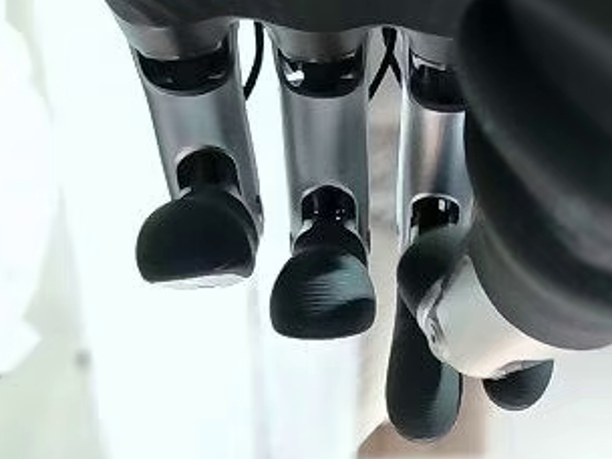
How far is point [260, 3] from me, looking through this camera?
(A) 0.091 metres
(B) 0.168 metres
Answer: A
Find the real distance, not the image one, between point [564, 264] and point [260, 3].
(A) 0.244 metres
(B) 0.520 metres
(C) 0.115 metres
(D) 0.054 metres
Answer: D
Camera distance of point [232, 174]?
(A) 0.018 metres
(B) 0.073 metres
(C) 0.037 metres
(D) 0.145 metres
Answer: D
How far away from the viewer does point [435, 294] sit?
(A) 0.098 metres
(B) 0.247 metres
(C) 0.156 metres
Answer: A
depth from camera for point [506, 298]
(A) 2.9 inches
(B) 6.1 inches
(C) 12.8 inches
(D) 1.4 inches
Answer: A
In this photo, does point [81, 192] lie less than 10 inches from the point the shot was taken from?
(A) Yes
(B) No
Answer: B
